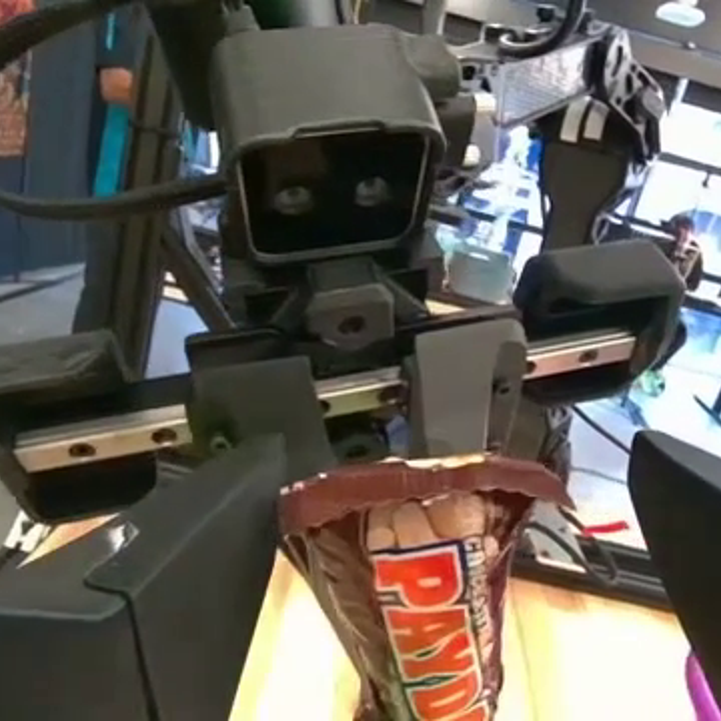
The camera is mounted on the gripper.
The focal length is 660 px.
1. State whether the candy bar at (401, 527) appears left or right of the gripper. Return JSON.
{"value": "left"}
